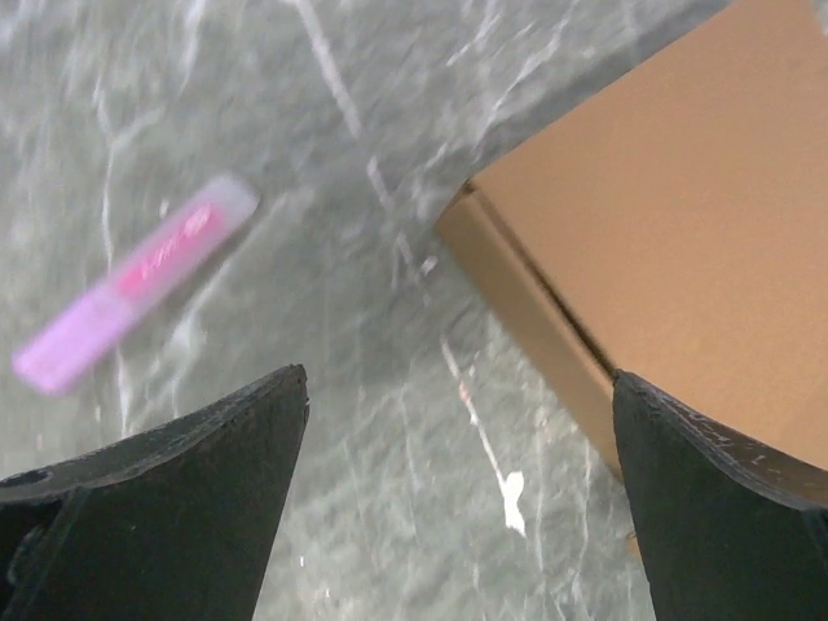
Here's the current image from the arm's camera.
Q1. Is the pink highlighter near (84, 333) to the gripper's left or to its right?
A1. Left

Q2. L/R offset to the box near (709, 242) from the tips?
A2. 118mm to the right

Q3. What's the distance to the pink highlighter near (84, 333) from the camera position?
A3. 227mm

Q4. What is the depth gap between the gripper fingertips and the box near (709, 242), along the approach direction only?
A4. 122mm

